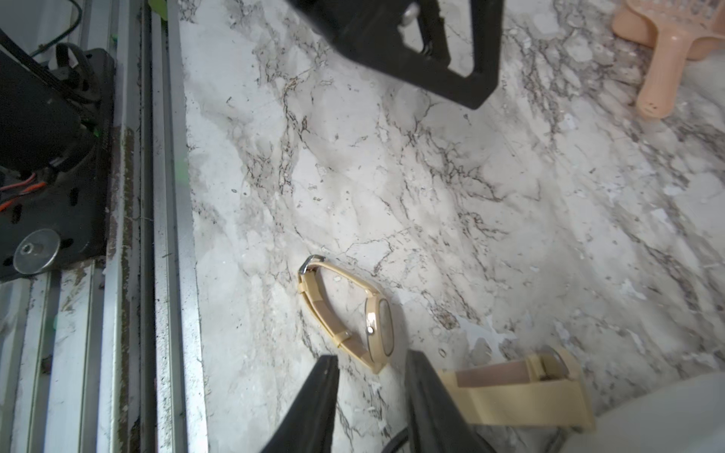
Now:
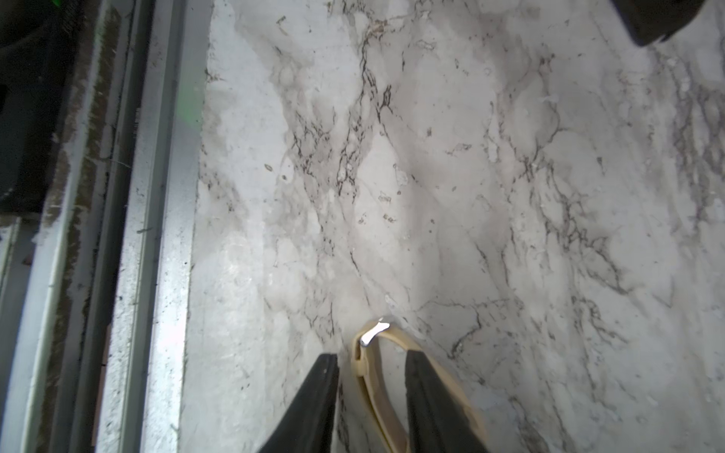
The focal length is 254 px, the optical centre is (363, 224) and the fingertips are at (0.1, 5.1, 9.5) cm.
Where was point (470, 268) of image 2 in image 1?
[379, 215]
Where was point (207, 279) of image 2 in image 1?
[206, 268]
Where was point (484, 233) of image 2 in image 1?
[385, 189]
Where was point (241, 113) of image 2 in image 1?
[212, 163]
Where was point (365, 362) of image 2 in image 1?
[305, 283]
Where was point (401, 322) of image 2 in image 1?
[335, 261]
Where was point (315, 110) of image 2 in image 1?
[258, 147]
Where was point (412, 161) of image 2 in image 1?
[328, 158]
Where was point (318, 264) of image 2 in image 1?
[274, 240]
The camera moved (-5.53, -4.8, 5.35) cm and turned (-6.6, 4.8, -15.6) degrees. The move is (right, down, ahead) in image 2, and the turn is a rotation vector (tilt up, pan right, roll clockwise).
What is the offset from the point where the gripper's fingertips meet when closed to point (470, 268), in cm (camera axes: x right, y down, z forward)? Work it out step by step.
Same point in image 1: (379, 215)
Lens distortion: small
With the camera's turn undone = (379, 215) rotated by (6.6, -4.8, 15.6) degrees = (364, 188)
Disparity in x = 364 - 470 = -106 px
Pixels from centre = 364 - 363 = 1 px
Depth = (focal length * move right - pixels from centre * move ahead) / disparity = (254 * (-5.53) - 1 * 5.35) / (-106) = (-1404.62 - 5.35) / (-106) = -1409.97 / (-106) = 13.3 cm
Right of the camera = (x - centre x) * depth / focal length = (470 - 363) * 13.3 / 254 = 5.6 cm
Down from the camera = (y - centre y) * depth / focal length = (268 - 224) * 13.3 / 254 = 2.3 cm
From the fingertips = (right, down, depth) - fingertips = (5.6, 2.3, 13.3) - (0.1, 5.1, 9.5) = (5.5, -2.8, 3.8) cm
Between the fingers? no
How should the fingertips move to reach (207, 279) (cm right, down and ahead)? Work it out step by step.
Same point in image 1: (206, 268)
Lens distortion: small
With the camera's turn undone = (206, 268) rotated by (6.6, -4.8, 15.6) degrees = (173, 191)
Disparity in y = 191 - 279 = -88 px
Pixels from centre = 191 - 224 = -33 px
Depth = (focal length * move down - pixels from centre * move ahead) / disparity = (254 * (-4.8) - (-33) * 5.35) / (-88) = (-1219.2 - (-176.55)) / (-88) = -1042.65 / (-88) = 11.8 cm
Right of the camera ~ -7.3 cm
Down from the camera ~ 2.4 cm
From the fingertips = (right, down, depth) - fingertips = (-7.3, 2.4, 11.8) - (0.1, 5.1, 9.5) = (-7.4, -2.7, 2.3) cm
Between the fingers? no
